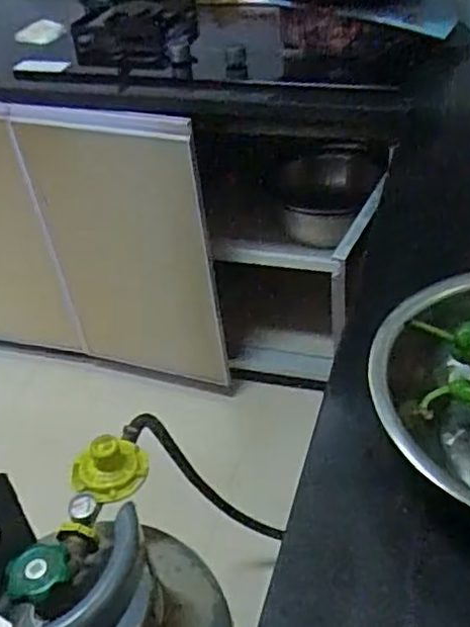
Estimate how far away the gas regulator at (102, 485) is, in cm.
69.7
